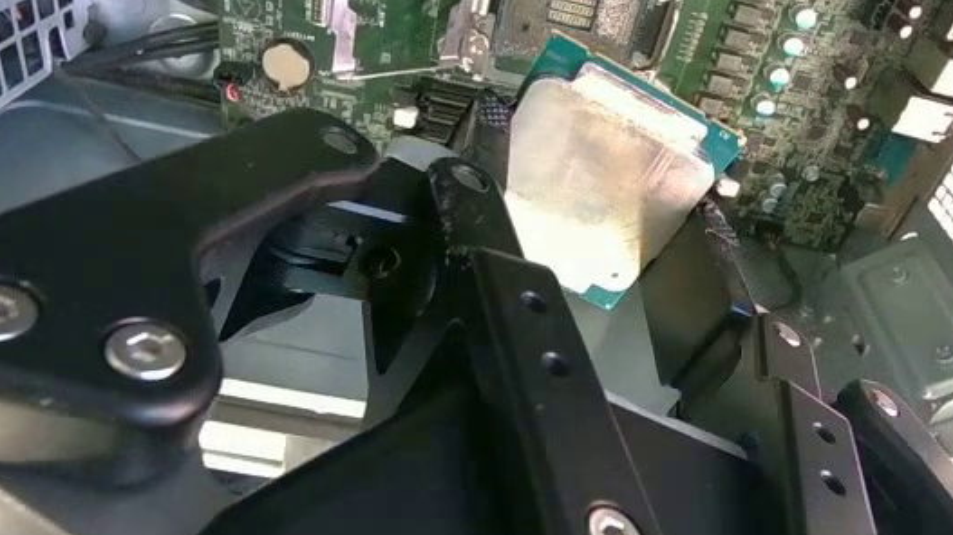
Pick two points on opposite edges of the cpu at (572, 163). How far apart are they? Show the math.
Real span ~ 4.1 cm
Edge pixels: (510, 126), (679, 228)
Apparent span = sqrt((679 - 510)**2 + (228 - 126)**2) = 197 px
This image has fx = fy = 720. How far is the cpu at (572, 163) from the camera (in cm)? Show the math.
Distance from the camera = focal length * real span / apparent span = 720 * 4.1 / 197 = 15.0 cm
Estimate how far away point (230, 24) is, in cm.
30.0
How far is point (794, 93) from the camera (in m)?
0.313
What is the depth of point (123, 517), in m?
0.057
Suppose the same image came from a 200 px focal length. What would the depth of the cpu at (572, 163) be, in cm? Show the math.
Distance from the camera = focal length * real span / apparent span = 200 * 4.1 / 197 = 4.2 cm
